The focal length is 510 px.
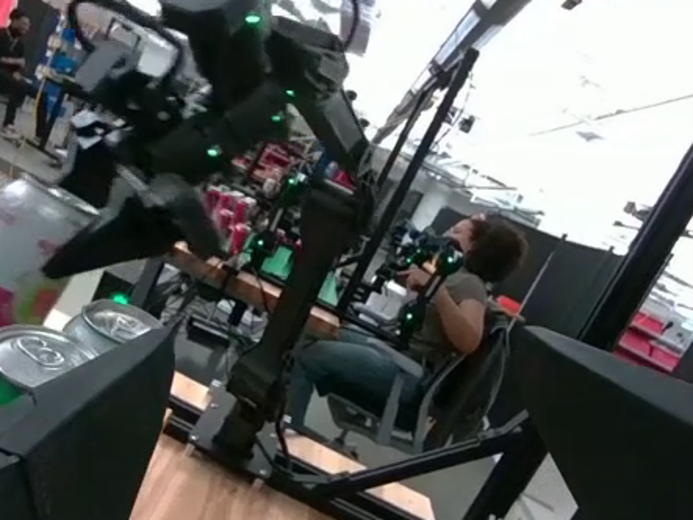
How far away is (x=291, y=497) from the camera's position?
722 millimetres

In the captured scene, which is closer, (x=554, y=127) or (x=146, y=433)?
(x=146, y=433)

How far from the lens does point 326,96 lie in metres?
0.425

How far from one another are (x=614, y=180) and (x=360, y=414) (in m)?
3.872

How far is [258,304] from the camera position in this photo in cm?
172.4

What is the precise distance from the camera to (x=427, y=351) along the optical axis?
205.6 cm

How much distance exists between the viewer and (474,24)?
106.38 inches

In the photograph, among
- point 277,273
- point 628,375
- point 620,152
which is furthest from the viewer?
point 620,152

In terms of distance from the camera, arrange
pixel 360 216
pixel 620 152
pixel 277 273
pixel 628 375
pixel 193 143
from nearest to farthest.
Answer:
pixel 628 375
pixel 193 143
pixel 360 216
pixel 277 273
pixel 620 152

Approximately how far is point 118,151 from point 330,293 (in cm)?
171.2

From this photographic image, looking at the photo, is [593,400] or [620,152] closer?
[593,400]

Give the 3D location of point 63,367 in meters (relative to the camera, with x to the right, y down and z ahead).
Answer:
(-0.129, 0.049, 0.220)

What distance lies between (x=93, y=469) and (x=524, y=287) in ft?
16.066

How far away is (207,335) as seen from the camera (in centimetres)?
260.0

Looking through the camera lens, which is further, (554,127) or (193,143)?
(554,127)

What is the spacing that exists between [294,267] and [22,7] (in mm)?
5740

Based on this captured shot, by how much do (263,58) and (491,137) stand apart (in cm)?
509.4

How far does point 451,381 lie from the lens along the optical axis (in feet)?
6.861

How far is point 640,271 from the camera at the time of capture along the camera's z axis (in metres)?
0.675

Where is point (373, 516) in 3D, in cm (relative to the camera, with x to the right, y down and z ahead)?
(3.8, 37.9, 75.1)

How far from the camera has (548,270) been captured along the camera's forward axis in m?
4.476

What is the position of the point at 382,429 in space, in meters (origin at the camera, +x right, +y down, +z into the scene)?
(0.142, 0.687, 2.063)

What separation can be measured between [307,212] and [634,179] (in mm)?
4954
